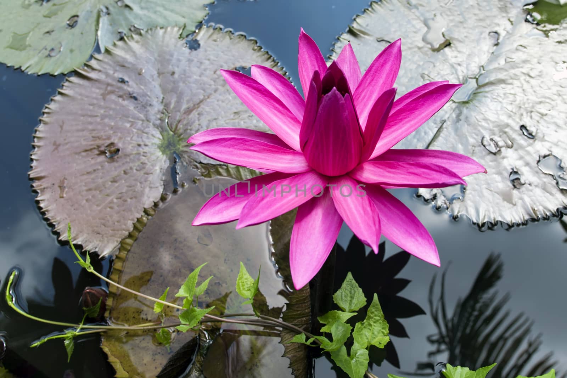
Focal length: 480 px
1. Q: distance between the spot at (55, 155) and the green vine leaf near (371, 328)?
13.9 inches
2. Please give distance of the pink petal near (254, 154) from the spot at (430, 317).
8.8 inches
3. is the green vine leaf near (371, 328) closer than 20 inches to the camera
yes
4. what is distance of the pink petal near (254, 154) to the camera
11.2 inches
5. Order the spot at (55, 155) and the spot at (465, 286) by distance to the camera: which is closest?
the spot at (465, 286)
